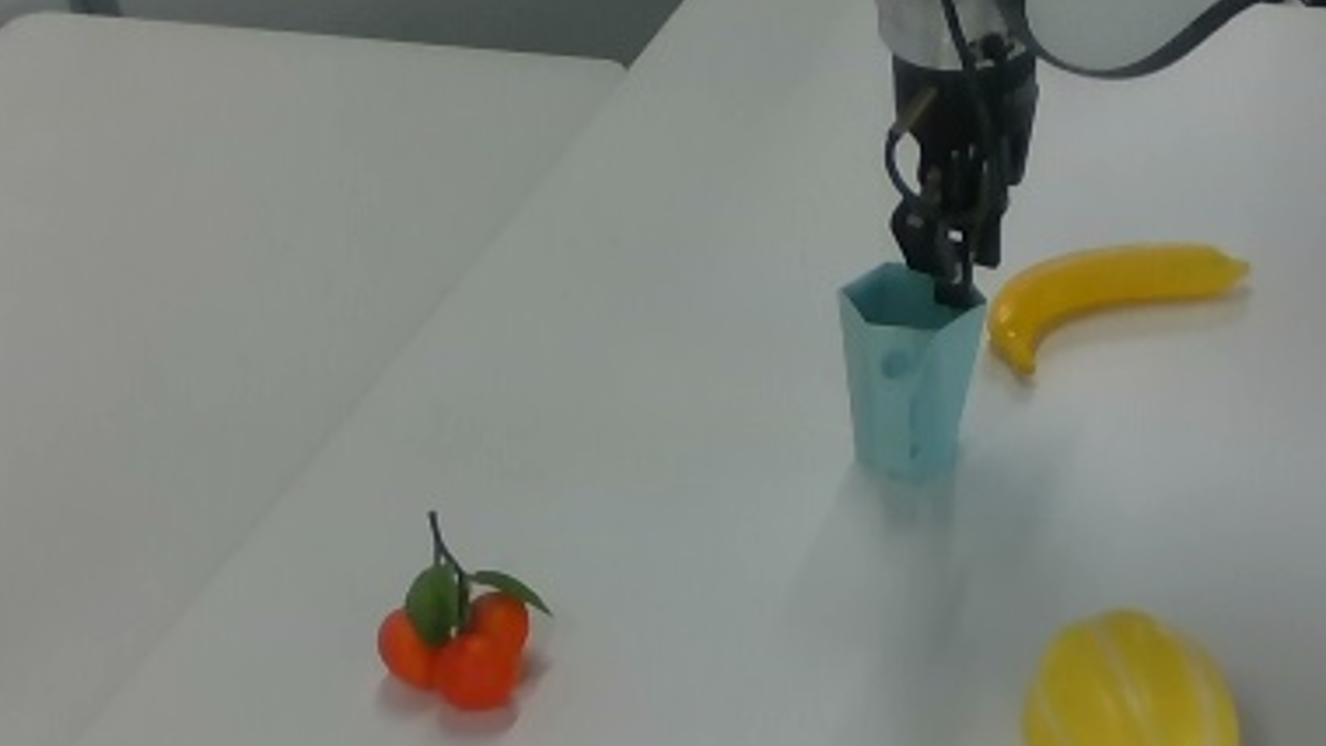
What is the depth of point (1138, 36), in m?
0.92
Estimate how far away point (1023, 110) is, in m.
1.11
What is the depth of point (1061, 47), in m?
0.94
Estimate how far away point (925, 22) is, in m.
1.06
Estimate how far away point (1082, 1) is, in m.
0.92
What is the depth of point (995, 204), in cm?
120.9
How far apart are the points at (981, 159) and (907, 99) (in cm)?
5.8
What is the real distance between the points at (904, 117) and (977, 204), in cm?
6.7
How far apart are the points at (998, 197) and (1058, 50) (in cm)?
26.1
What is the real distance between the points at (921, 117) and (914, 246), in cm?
7.3
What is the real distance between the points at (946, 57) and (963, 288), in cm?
17.3
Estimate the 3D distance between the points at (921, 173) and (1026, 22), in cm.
19.8
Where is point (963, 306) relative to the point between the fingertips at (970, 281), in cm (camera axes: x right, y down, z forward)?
-0.7, 1.6, -1.9
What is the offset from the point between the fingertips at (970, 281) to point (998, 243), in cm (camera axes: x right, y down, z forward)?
1.5, -2.1, -0.8
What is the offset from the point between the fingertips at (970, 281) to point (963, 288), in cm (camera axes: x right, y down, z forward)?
-0.9, 0.7, -2.9
